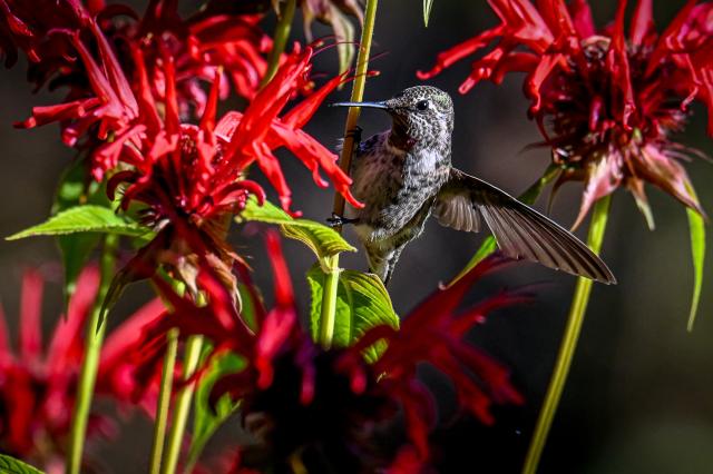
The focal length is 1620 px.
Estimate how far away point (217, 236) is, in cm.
38.0
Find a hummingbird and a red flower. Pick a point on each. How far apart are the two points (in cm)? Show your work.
Hummingbird: pixel (443, 193), depth ≈ 49.1 cm
Red flower: pixel (341, 378), depth ≈ 34.8 cm
Offset across the image ≈ 5.3 cm
Depth offset = 49.1 − 34.8 = 14.3 cm
Total distance = √(offset across the image² + depth offset²) = √(5.3² + 14.3²) = 15.3 cm
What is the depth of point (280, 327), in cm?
35.1
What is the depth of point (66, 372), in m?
0.48
